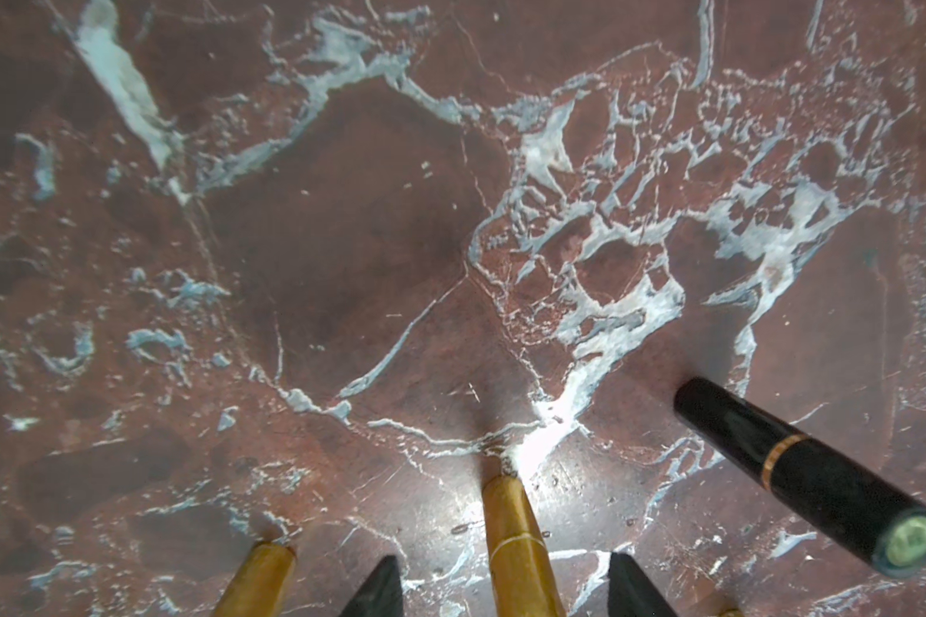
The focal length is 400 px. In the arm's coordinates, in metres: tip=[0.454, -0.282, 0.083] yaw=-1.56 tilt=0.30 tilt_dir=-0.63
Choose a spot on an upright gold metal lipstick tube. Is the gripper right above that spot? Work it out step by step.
Upright gold metal lipstick tube: at (528, 606)
Spot straight below the gripper: (476, 449)
Error right in the image ~ 0.008 m
Error up in the image ~ -0.016 m
Image right, in the arm's axes = (cos(yaw), sin(yaw)) = (cos(-1.56), sin(-1.56)) = (0.011, -1.000)
Image up, in the arm's axes = (-sin(yaw), cos(yaw)) = (1.000, 0.011)
Move = error right * image right + error up * image up = 0.008 * (0.011, -1.000) + (-0.016) * (1.000, 0.011) = (-0.016, -0.008) m
Goal = tip + move = (0.454, -0.282) + (-0.016, -0.008) = (0.438, -0.290) m
Length of the move = sqrt((-0.016)**2 + (-0.008)**2) = 0.018 m
Lined up (within 0.02 m)? 0.018 < 0.02, so yes
